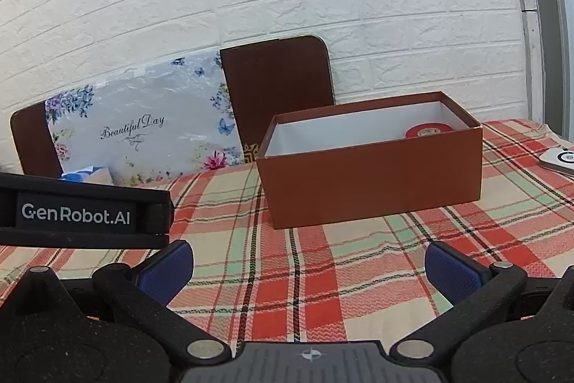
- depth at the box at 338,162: 43 cm
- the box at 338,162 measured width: 28 cm
